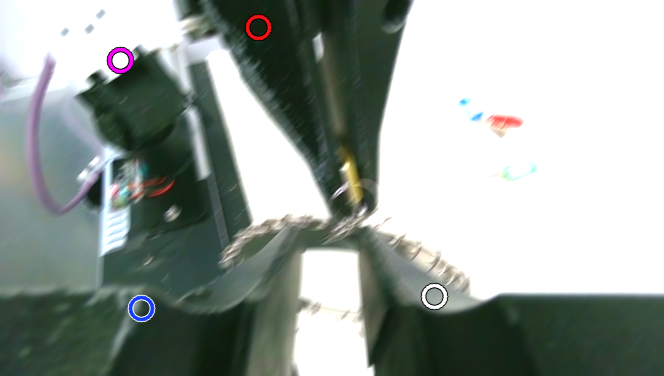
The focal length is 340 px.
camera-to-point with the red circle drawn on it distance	8 centimeters
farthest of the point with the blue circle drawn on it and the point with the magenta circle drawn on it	The point with the magenta circle drawn on it
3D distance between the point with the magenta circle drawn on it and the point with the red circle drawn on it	31 centimeters
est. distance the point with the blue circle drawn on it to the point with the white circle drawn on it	6 centimeters
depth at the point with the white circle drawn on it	7 centimeters
